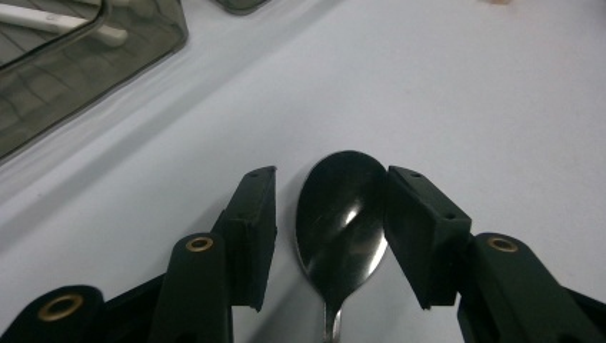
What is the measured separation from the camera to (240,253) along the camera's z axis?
0.235 feet

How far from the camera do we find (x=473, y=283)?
0.065m

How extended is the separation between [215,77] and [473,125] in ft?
0.417

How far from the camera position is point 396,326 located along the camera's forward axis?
0.106 metres

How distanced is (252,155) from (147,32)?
7.0cm

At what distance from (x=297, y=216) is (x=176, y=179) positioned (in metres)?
0.055

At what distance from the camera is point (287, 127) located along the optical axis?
0.453 ft

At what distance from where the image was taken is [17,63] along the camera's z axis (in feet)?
0.328

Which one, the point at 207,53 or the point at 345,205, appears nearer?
the point at 345,205

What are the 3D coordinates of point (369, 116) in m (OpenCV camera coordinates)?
(0.031, -0.026, 0.146)

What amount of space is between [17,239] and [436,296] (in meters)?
0.133

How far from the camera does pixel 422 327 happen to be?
0.350 feet

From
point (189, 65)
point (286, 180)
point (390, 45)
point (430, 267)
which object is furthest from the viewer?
point (390, 45)

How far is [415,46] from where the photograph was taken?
0.564 feet

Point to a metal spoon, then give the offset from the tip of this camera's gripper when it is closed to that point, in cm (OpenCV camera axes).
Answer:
(343, 215), offset (0.3, 0.6, -1.7)

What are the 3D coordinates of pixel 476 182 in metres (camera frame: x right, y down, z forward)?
(0.077, 0.005, 0.136)

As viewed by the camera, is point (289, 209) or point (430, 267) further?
point (289, 209)

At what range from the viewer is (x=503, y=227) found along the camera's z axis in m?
0.127
